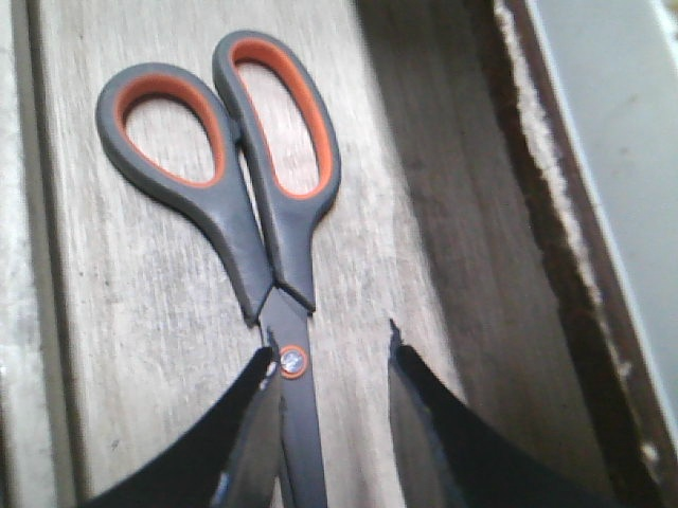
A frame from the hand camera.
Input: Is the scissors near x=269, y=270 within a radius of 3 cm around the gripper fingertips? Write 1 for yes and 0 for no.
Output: 0
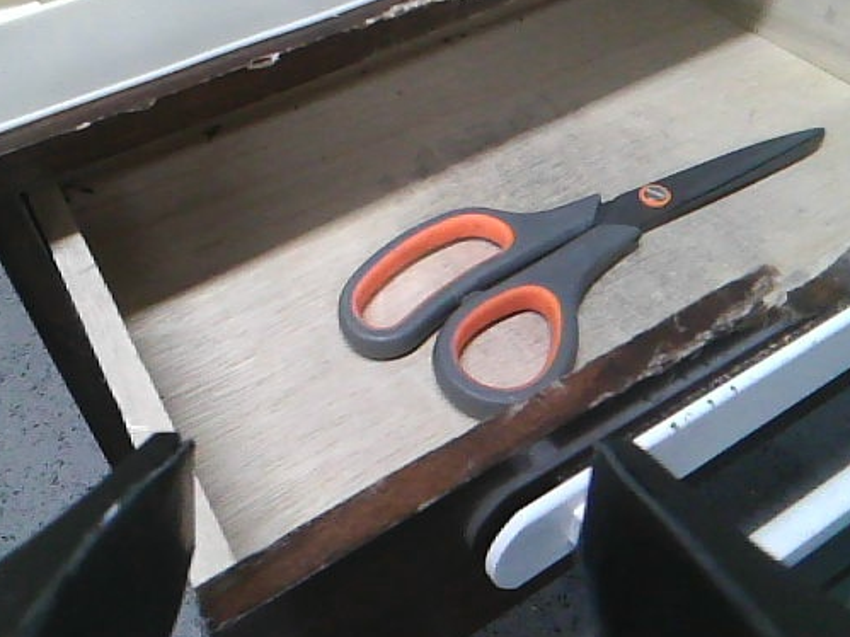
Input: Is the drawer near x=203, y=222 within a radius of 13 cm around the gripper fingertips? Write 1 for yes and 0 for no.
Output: 0
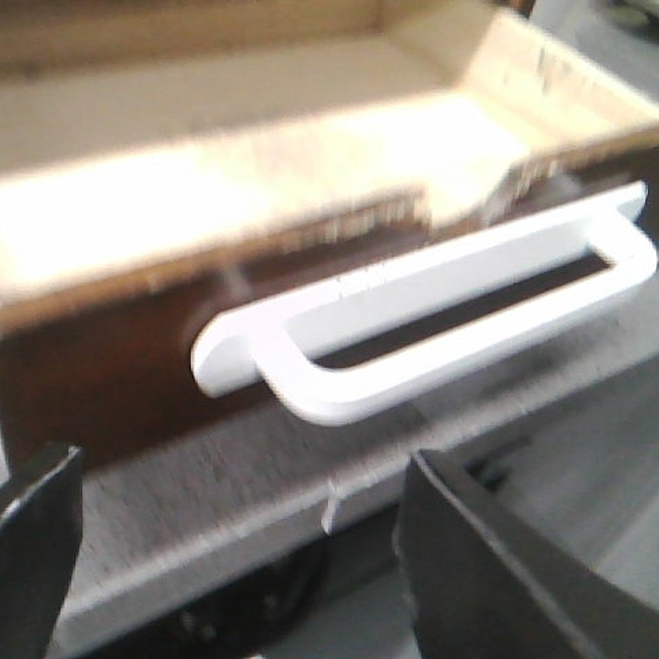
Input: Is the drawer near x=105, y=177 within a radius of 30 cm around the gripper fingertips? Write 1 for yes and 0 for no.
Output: 1
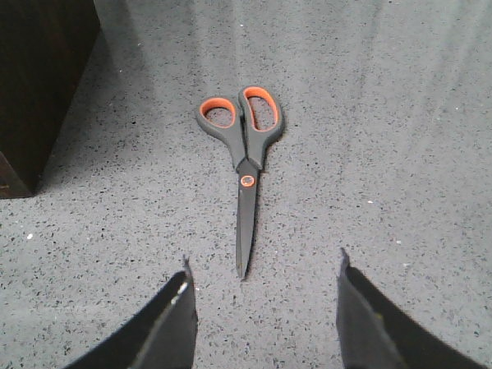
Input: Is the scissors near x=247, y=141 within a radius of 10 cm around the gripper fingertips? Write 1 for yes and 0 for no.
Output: 0
